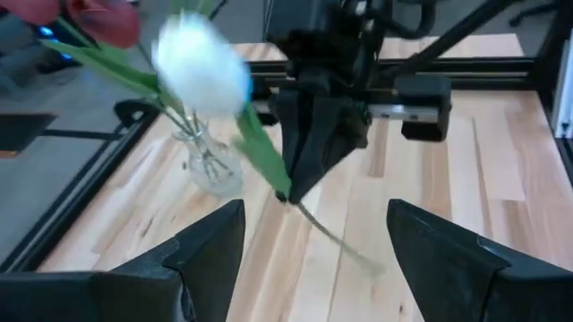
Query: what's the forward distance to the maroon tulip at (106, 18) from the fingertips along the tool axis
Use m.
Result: Around 0.130 m forward.
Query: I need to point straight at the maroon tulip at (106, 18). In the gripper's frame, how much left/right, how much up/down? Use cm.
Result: To line the gripper up with the maroon tulip at (106, 18) in its own frame, it should move 14.1 cm to the left and 8.3 cm up.
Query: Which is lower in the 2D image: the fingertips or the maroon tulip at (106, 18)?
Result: The fingertips are lower in the 2D image.
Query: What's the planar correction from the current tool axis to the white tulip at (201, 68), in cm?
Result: Aligning the claw with the white tulip at (201, 68) in gripper coordinates takes 4.8 cm to the left and 5.1 cm up.
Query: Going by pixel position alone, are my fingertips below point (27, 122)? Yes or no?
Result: Yes.
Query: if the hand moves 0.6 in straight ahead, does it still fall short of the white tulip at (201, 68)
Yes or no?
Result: Yes
